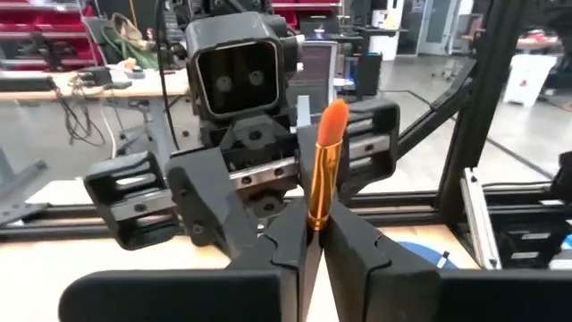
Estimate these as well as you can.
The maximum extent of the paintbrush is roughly 0.040m.
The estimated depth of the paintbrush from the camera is 0.083m.
